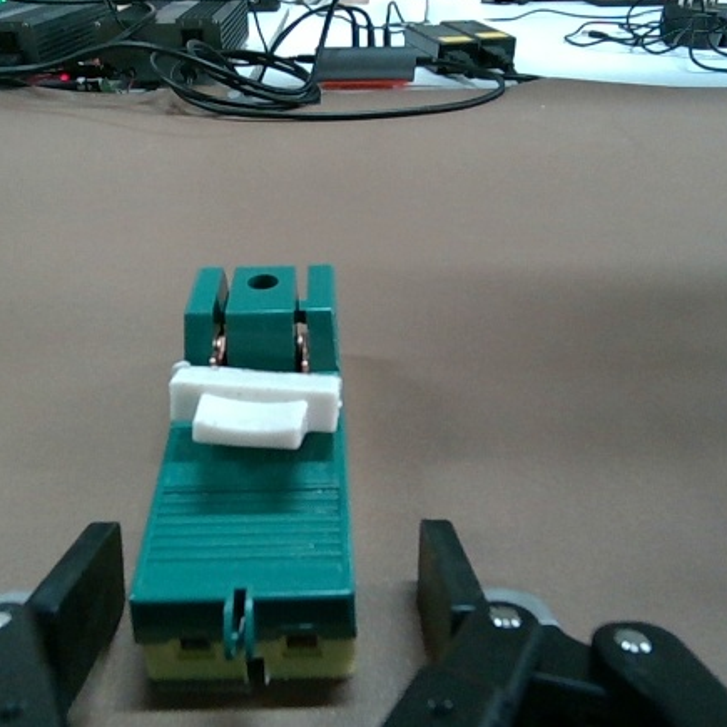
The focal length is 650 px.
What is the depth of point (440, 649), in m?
0.127
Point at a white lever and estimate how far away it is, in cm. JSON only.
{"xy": [254, 406], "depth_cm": 14.1}
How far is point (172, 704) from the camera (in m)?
0.133
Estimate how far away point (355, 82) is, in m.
0.605
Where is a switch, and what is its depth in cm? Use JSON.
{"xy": [253, 502], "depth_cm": 13.9}
